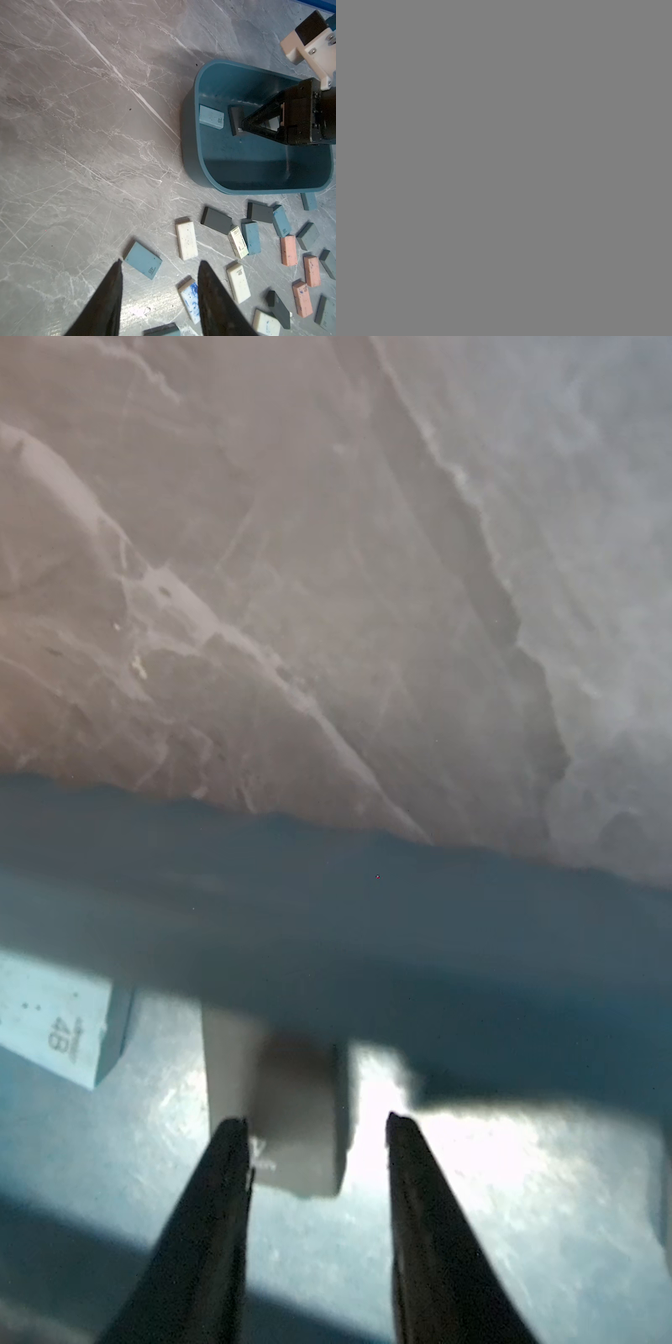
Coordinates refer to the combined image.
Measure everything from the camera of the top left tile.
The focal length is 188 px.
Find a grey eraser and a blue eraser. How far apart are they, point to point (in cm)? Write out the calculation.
Grey eraser: pixel (235, 120), depth ≈ 30.8 cm
Blue eraser: pixel (142, 261), depth ≈ 23.2 cm
Offset across the image ≈ 23.0 cm
Depth offset = 30.8 - 23.2 = 7.6 cm
Total distance = √(offset across the image² + depth offset²) = √(23.0² + 7.6²) = 24.2 cm
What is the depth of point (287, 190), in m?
0.252
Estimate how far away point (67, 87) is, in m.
0.239
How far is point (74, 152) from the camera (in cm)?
23.2
